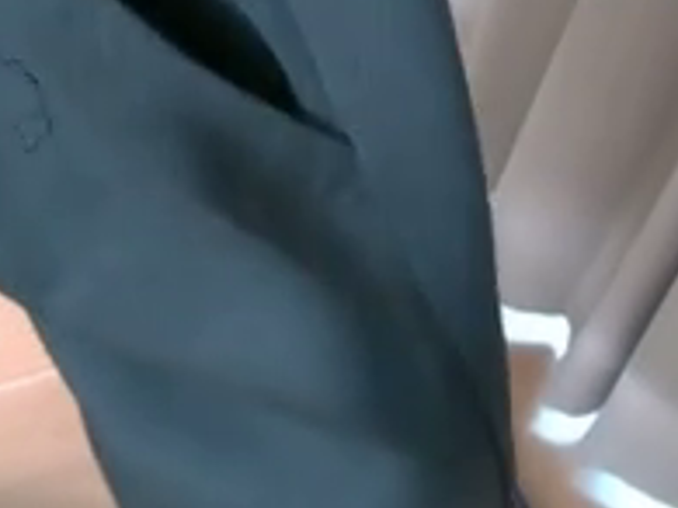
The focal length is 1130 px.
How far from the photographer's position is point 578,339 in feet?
4.167

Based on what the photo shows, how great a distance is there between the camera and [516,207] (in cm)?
129.6

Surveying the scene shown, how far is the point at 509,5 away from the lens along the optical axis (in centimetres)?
125.6

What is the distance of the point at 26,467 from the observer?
4.122 ft

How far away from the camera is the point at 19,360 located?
4.367 feet

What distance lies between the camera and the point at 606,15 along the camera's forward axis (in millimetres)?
1057
